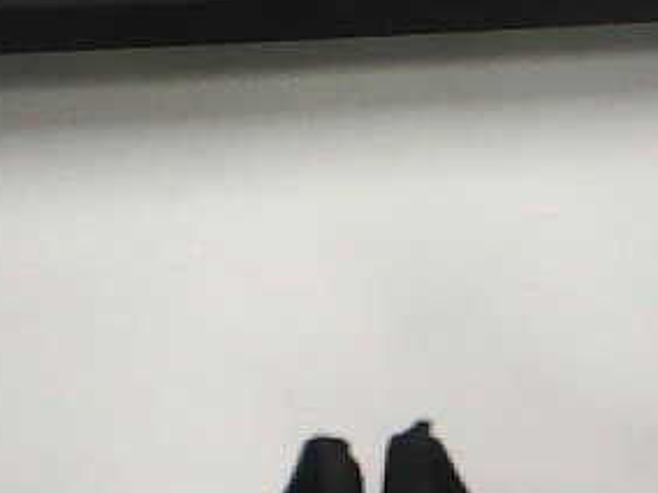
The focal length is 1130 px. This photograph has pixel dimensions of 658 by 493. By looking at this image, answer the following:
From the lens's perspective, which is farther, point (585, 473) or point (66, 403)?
point (585, 473)

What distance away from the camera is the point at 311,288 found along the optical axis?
20.00 inches

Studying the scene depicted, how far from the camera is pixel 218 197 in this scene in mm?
484

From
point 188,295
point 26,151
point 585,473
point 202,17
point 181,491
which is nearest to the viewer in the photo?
point 202,17

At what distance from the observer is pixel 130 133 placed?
46.7cm

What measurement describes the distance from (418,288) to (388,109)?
8.6 cm

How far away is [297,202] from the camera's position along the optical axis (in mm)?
492

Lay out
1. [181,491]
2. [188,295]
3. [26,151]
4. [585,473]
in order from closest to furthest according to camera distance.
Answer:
[26,151], [188,295], [181,491], [585,473]

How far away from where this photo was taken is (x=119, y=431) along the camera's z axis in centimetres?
51.6

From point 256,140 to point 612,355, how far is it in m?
0.209

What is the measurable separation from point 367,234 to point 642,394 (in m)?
0.171

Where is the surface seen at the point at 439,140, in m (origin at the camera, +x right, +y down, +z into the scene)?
(0.048, -0.047, 0.494)

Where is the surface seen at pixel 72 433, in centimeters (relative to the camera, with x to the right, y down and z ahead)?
(-11.2, 8.2, 51.1)

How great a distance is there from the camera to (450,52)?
48.0 cm

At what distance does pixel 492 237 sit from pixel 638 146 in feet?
0.257

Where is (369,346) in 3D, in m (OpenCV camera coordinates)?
(0.019, 0.046, 0.525)

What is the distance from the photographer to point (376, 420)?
54.1cm

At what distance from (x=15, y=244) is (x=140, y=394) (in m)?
0.088

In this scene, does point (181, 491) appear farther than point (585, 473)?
No

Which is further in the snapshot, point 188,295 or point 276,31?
point 188,295

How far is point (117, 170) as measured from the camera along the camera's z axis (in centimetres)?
47.1

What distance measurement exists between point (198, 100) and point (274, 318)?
4.16 inches

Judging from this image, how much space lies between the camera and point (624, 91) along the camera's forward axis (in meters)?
0.501
